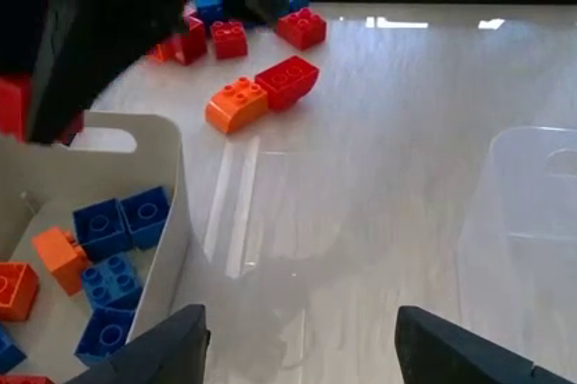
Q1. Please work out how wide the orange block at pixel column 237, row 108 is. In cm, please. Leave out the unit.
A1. 3.5

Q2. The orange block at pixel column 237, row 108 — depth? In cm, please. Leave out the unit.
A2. 36.9

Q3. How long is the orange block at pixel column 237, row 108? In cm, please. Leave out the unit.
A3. 5.2

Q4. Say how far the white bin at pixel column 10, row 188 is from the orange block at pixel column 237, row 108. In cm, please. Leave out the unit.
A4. 18.3

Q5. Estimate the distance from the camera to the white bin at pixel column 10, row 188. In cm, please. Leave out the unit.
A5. 31.2

